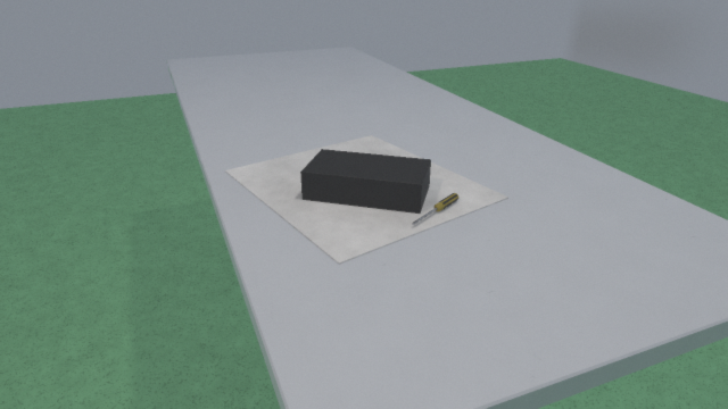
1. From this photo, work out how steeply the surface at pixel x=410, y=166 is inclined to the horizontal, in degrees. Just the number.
0
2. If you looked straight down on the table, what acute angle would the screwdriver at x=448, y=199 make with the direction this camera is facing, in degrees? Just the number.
40
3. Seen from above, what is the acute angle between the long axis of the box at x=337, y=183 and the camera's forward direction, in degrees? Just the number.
76
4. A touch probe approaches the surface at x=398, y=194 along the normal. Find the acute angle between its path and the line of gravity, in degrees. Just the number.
90
